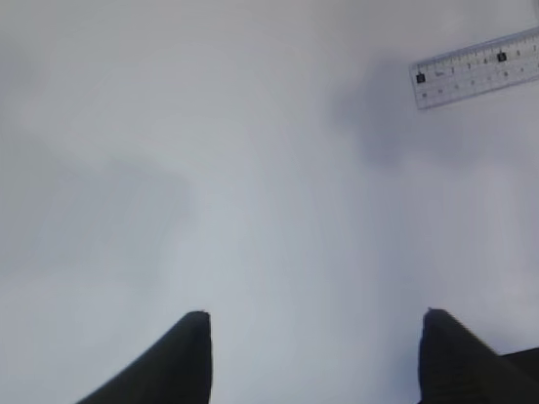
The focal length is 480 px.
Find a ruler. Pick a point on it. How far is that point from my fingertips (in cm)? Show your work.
Where the fingertips would meet: at (316, 344), depth ≈ 12.0 cm
Ruler: at (528, 56), depth ≈ 30.2 cm
Ahead = object depth − fingertip depth = 30.2 − 12.0 = 18.2 cm
Right of the fingertips ≈ 13.6 cm
Down from the fingertips ≈ -13.3 cm
Distance = √(ahead² + right² + down²) = √(18.2² + 13.6² + (-13.3)²) = 26.3 cm
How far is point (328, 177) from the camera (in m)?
0.306
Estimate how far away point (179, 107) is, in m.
0.305
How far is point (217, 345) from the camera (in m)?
0.309
